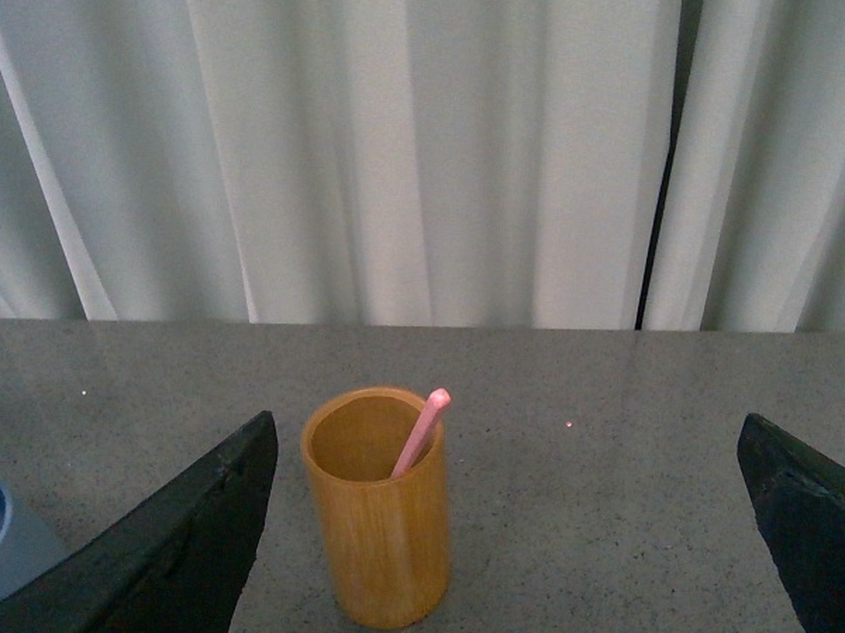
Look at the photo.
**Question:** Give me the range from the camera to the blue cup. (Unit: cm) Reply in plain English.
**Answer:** The depth is 30.9 centimeters.

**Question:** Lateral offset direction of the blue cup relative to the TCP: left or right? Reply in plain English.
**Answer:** Hmm, left.

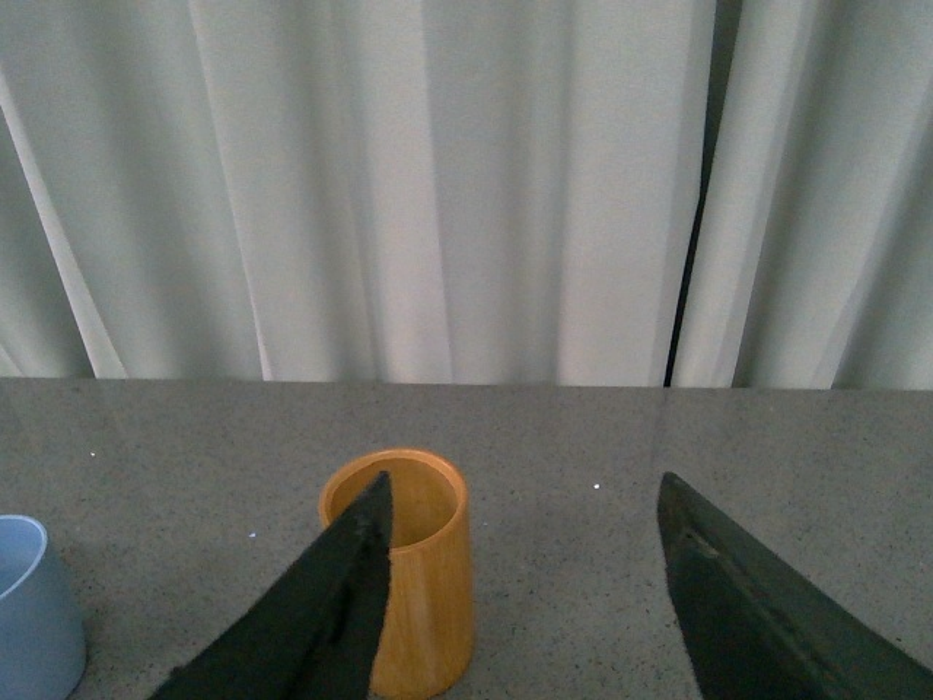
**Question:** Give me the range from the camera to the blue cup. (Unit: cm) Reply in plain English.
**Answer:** The depth is 30.9 centimeters.

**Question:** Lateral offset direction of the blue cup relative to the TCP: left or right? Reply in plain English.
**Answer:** Hmm, left.

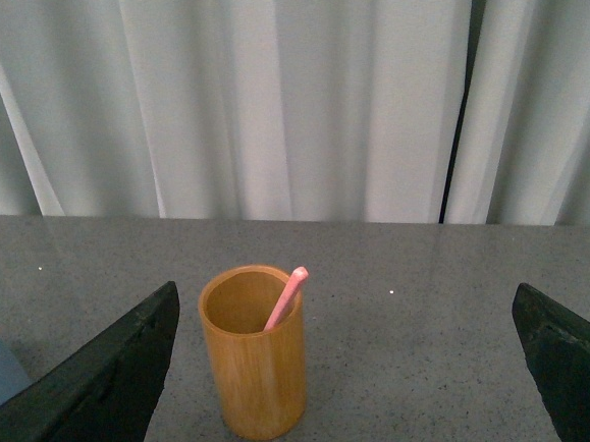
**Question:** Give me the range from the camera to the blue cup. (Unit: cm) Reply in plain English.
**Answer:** The depth is 30.6 centimeters.

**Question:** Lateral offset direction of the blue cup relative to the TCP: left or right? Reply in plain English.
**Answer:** Hmm, left.

